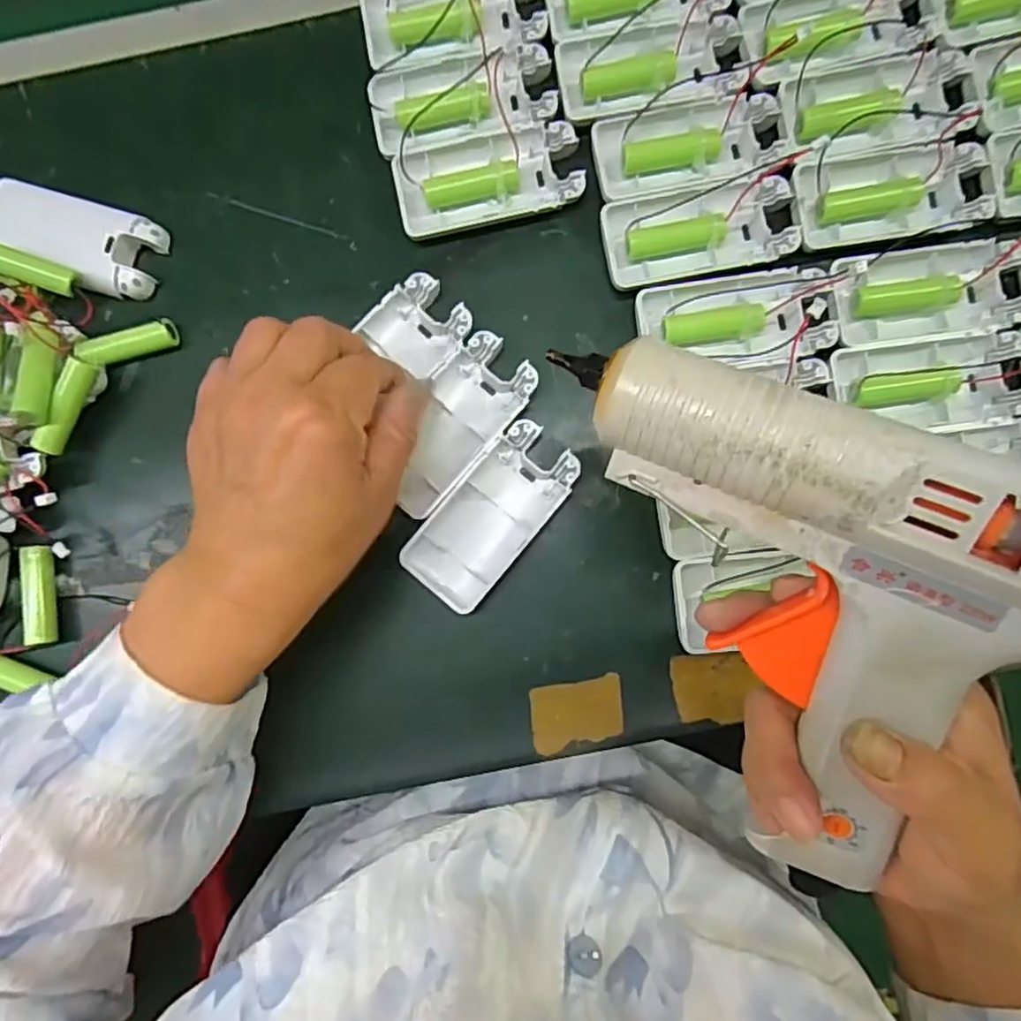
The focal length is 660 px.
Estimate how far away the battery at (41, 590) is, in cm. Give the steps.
Edge pixels: (36, 545), (41, 646)
True span: about 5.1 cm
Apparent span = sqrt((41 - 36)^2 + (646 - 545)^2) = 101 px
Depth = focal length * true span / apparent span = 660 * 5.1 / 101 = 33.3 cm
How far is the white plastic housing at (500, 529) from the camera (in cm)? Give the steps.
Edge pixels: (568, 449), (441, 601)
True span: about 9.8 cm
Apparent span = sqrt((568 - 441)^2 + (601 - 449)^2) = 198 px
Depth = focal length * true span / apparent span = 660 * 9.8 / 198 = 32.7 cm
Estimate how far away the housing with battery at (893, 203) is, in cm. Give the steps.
Edge pixels: (795, 208), (992, 181)
True span: about 10.0 cm
Apparent span = sqrt((992 - 795)^2 + (208 - 181)^2) = 199 px
Depth = focal length * true span / apparent span = 660 * 10.0 / 199 = 33.2 cm
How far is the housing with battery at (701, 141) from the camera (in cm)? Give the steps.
Edge pixels: (594, 162), (779, 128)
True span: about 9.6 cm
Apparent span = sqrt((779 - 594)^2 + (162 - 128)^2) = 188 px
Depth = focal length * true span / apparent span = 660 * 9.6 / 188 = 33.7 cm
